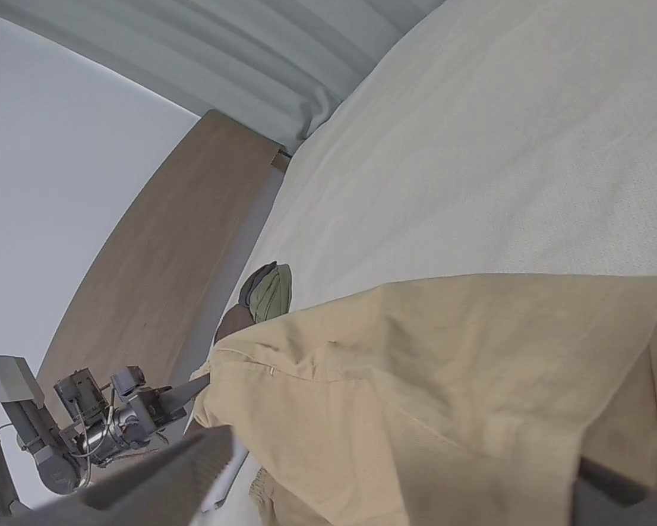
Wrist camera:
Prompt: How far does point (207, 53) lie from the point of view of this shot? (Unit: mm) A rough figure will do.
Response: 1104

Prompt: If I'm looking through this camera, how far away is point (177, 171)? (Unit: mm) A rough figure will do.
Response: 1160

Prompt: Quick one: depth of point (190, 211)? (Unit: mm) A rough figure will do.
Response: 1131

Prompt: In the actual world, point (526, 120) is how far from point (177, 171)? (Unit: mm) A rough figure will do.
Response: 1239

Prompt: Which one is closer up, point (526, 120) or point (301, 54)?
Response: point (526, 120)

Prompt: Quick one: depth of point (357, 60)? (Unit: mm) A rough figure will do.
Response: 1045

